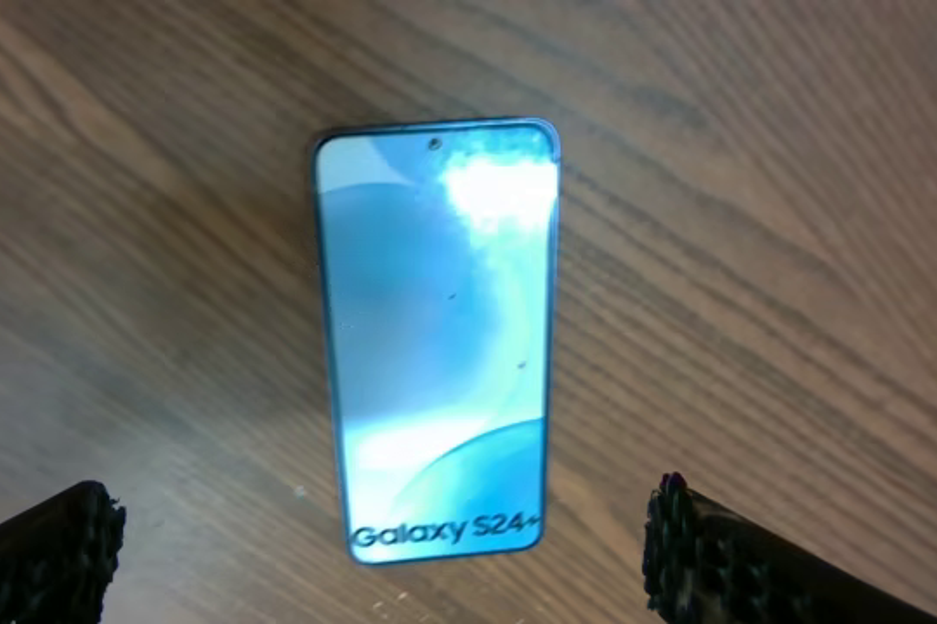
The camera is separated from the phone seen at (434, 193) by 17.4 cm.
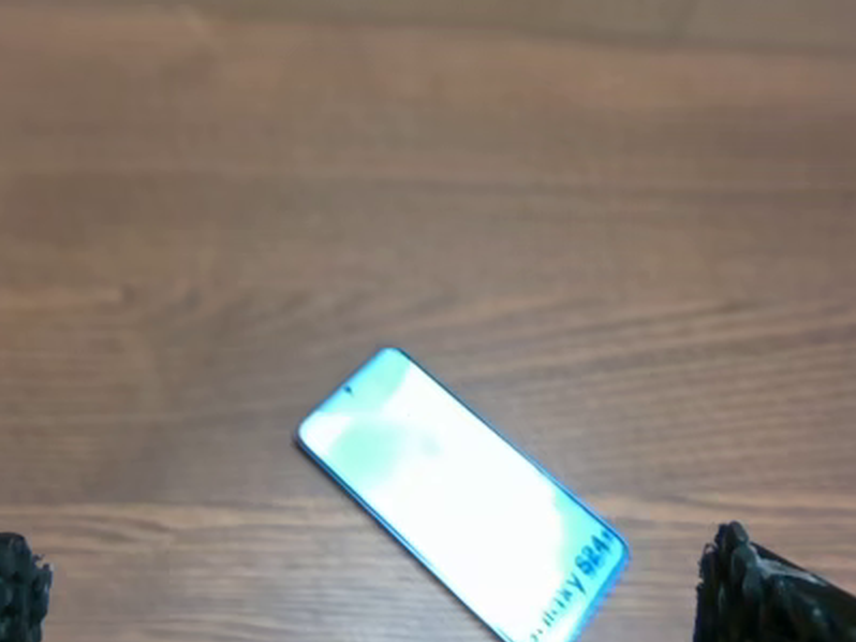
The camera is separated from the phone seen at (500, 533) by 32.9 cm.
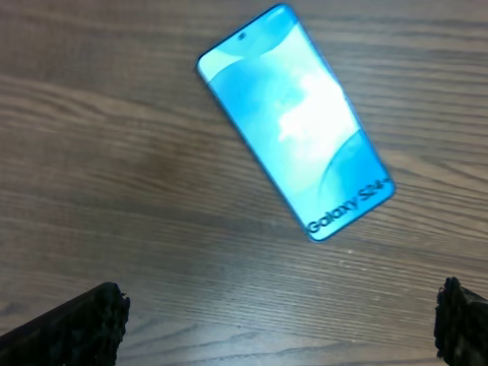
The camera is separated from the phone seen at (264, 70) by 22.3 cm.
